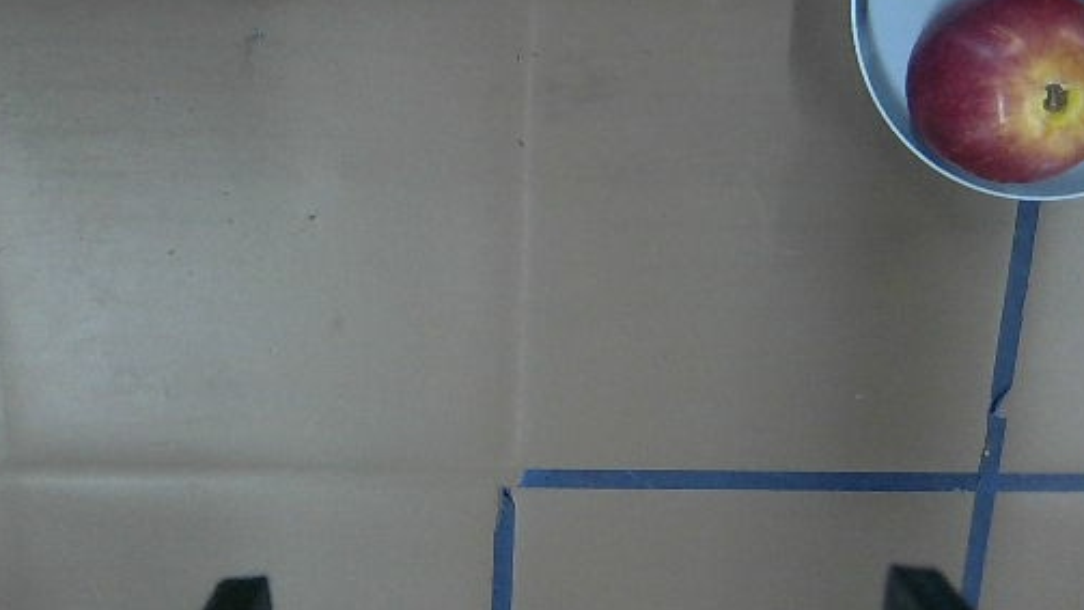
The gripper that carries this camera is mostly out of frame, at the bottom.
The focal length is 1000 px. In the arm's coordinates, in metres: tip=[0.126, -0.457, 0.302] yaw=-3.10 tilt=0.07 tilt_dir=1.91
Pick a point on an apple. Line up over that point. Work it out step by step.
Apple: at (1018, 78)
Going straight down, the gripper lands at: (515, 254)
Gap right in the picture ≈ 0.189 m
Gap up in the picture ≈ 0.075 m
Picture right, in the arm's axes = (cos(yaw), sin(yaw)) = (cos(-3.10), sin(-3.10)) = (-0.999, -0.042)
Picture up, in the arm's axes = (-sin(yaw), cos(yaw)) = (0.042, -0.999)
Move = gap right · picture right + gap up · picture up = 0.189 · (-0.999, -0.042) + 0.075 · (0.042, -0.999) = (-0.186, -0.083) m
Target = tip + move = (0.126, -0.457) + (-0.186, -0.083) = (-0.060, -0.540) m
Distance to move = √((-0.186)² + (-0.083)²) = 0.204 m
Lined up already (within 0.02 m)? 0.204 ≥ 0.02, so no
